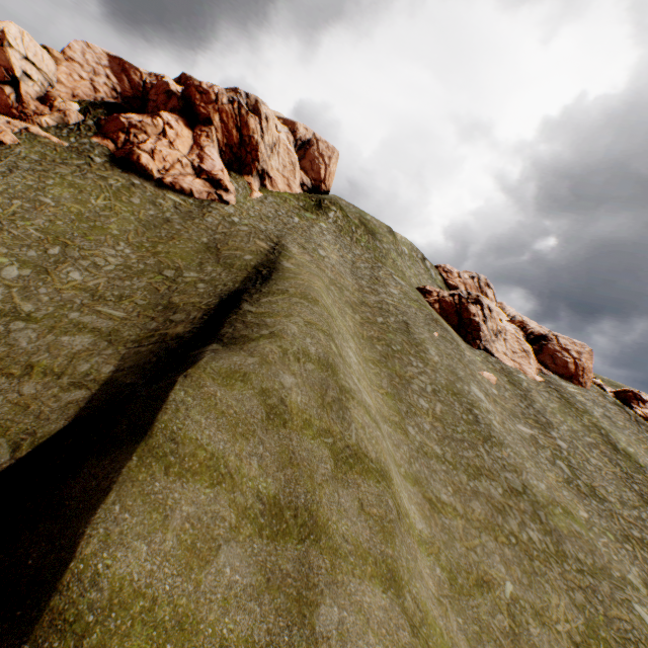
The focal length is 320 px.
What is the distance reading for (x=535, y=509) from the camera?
1962 centimetres

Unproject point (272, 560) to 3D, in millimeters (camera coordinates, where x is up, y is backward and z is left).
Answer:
(-6624, -9078, 1433)

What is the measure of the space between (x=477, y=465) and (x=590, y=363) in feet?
113

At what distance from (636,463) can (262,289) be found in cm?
3648

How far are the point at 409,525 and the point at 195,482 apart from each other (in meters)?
9.00

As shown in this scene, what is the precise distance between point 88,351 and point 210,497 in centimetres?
1187

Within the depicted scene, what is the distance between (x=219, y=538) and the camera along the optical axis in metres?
8.62

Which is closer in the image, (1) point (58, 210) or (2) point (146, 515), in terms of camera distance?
(2) point (146, 515)

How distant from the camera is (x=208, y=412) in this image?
35.4 ft

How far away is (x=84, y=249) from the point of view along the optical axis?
909 inches

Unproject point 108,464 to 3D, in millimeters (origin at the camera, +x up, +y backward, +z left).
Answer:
(-3841, -8875, 5894)

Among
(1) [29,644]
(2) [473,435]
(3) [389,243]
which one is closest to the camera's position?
(1) [29,644]

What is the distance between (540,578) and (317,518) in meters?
13.9

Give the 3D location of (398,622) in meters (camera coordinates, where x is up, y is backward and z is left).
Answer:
(-8.90, -9.67, -2.22)

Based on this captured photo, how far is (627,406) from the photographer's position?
43.9m

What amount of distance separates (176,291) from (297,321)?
10.0 m

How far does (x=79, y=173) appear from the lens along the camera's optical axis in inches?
1160

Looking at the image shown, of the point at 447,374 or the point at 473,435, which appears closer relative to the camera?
the point at 473,435

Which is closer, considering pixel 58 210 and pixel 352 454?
pixel 352 454

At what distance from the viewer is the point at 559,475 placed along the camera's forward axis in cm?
2450

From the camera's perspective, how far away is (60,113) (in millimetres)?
34156

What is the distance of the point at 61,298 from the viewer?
1917 cm

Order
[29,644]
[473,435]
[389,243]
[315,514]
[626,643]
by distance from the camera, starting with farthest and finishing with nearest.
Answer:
[389,243] → [473,435] → [626,643] → [315,514] → [29,644]
